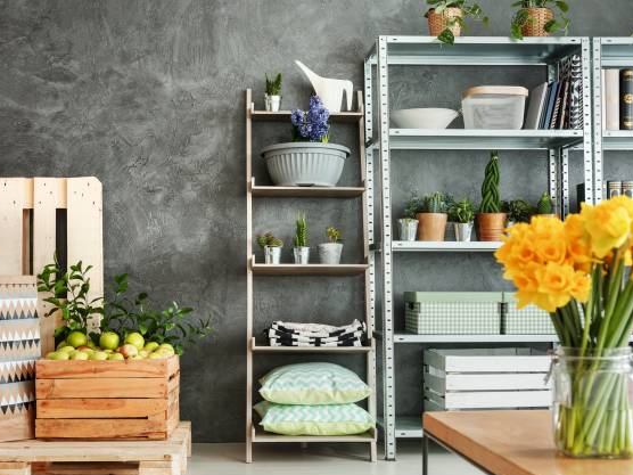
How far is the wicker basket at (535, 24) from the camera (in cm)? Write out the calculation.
Endpoints: (523, 36), (552, 10)
Real span ≈ 19.3 cm
Apparent span = √((552 − 523)² + (36 − 10)²) = 39 px
Focal length ≈ 740 px
Depth = focal length × real span / apparent span = 740 × 19.3 / 39 = 366.2 cm
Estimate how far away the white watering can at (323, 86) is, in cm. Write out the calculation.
Endpoints: (298, 60), (336, 113)
Real span ≈ 34.3 cm
Apparent span = √((336 − 298)² + (113 − 60)²) = 65 px
Depth = focal length × real span / apparent span = 740 × 34.3 / 65 = 390.5 cm
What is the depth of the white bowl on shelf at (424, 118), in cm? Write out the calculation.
Endpoints: (390, 117), (457, 117)
Real span ≈ 34.2 cm
Apparent span = 457 − 390 = 67 px
Depth = focal length × real span / apparent span = 740 × 34.2 / 67 = 377.7 cm
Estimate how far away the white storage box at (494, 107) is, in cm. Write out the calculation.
Endpoints: (461, 107), (525, 107)
Real span ≈ 32.0 cm
Apparent span = 525 − 461 = 64 px
Depth = focal length × real span / apparent span = 740 × 32.0 / 64 = 370.0 cm
